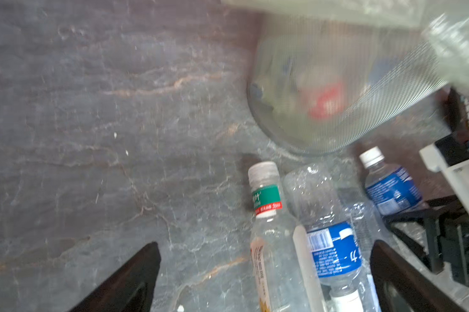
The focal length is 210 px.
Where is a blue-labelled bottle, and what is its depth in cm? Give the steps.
Position in the image: (392, 191)
Opposite edges: (366, 192), (407, 170)
Apparent size = √((407 − 366)² + (192 − 170)²) = 47 px
Real size ≈ 6.7 cm
Distance from the camera = focal length × real size ÷ apparent size = 210 × 6.7 ÷ 47 = 29.9 cm
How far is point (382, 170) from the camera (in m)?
0.321
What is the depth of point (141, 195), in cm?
26.0
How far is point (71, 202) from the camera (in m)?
0.237
